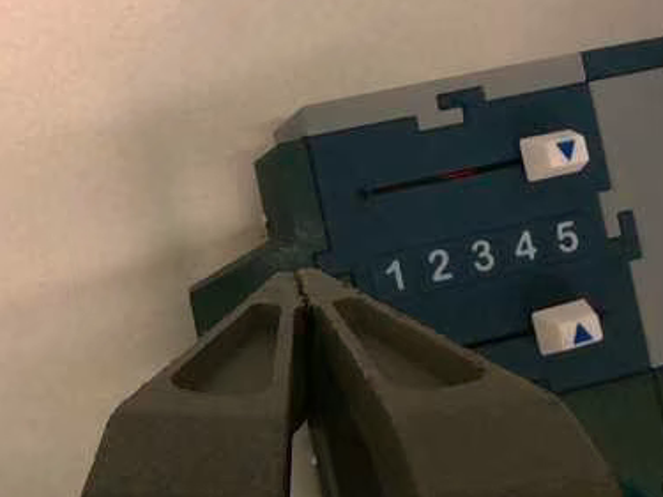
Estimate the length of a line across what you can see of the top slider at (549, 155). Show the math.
True size ≈ 2.0 cm
Opposite edges: (522, 161), (587, 148)
Apparent size = √((587 − 522)² + (161 − 148)²) = 66 px
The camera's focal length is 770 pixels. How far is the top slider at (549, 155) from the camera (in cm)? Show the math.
Distance = focal length × true size / apparent size = 770 × 2.0 / 66 = 23.3 cm
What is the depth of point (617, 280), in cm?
25.7
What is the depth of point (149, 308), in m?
0.327
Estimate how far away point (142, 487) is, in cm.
7.1
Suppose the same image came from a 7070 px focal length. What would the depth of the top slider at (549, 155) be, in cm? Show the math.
Distance = focal length × true size / apparent size = 7070 × 2.0 / 66 = 214.2 cm
